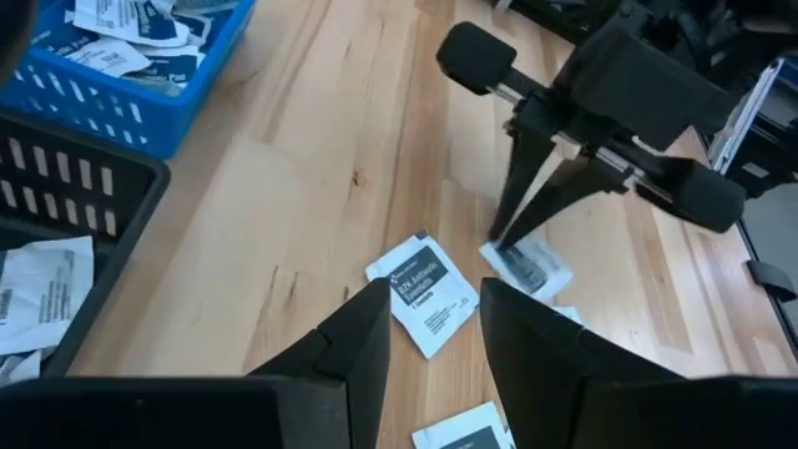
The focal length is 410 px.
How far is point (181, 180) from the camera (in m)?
0.20
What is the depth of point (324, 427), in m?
0.05
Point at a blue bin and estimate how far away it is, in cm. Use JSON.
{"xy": [59, 91], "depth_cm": 16.0}
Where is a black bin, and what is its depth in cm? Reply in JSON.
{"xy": [81, 187], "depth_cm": 14.7}
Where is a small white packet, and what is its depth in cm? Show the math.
Location: (433, 294)
Endpoints: (394, 249), (455, 330)
Size in the image = sqrt((455 - 394)^2 + (330 - 249)^2) = 101 px
Actual size: about 5.6 cm
Depth = focal length * actual size / size in the image = 410 * 5.6 / 101 = 22.7 cm
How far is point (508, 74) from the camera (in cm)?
23.6
